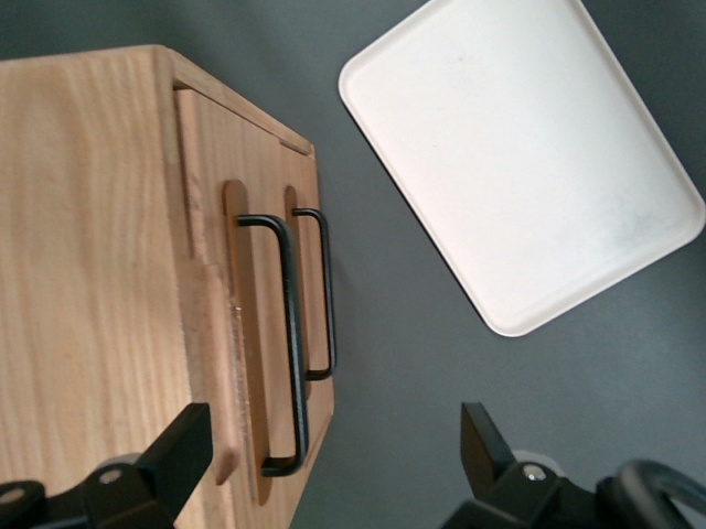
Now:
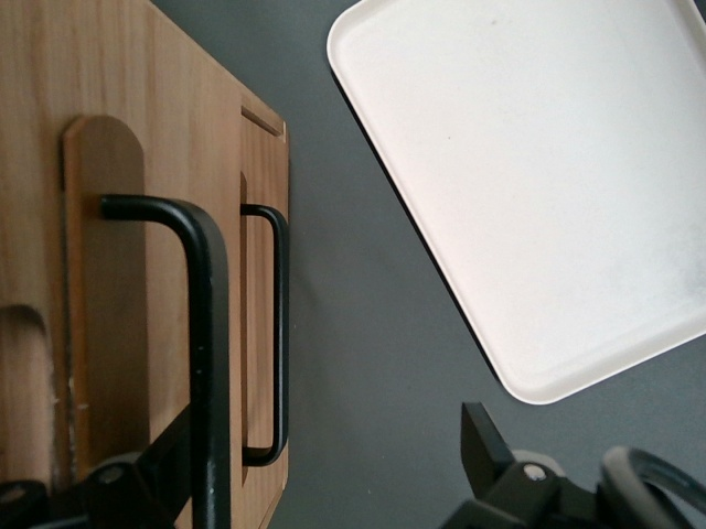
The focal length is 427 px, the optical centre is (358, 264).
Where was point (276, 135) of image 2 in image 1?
[307, 155]
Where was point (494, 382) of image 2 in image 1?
[481, 323]
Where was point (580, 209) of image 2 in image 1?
[534, 191]
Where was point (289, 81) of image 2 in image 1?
[312, 113]
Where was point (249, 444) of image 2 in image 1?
[311, 368]
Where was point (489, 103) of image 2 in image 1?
[461, 117]
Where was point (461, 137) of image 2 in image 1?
[442, 144]
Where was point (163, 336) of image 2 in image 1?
[273, 287]
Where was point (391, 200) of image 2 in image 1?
[394, 194]
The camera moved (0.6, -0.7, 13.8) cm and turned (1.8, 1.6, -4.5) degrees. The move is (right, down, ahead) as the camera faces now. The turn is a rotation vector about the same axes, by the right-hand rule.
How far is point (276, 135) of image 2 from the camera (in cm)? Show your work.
Match in image 1: (307, 155)
Lens distortion: small
Corrected for the turn = (307, 155) rotated by (-1.8, -1.6, 4.5) degrees = (303, 165)
Parallax in y = 165 - 135 = 30 px
Pixels from centre = 165 - 264 = -99 px
Depth = (focal length × move down - pixels from centre × move ahead) / parallax = (427 × (-0.7) - (-99) × 13.8) / 30 = (-298.9 - (-1366.2)) / 30 = 1067.3 / 30 = 35.6 cm
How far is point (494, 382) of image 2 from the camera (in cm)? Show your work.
Match in image 1: (481, 323)
Lens distortion: small
Corrected for the turn = (481, 323) rotated by (-1.8, -1.6, 4.5) degrees = (463, 345)
Parallax in y = 345 - 382 = -37 px
Pixels from centre = 345 - 264 = 81 px
Depth = (focal length × move down - pixels from centre × move ahead) / parallax = (427 × (-0.7) - 81 × 13.8) / (-37) = (-298.9 - 1117.8) / (-37) = -1416.7 / (-37) = 38.3 cm
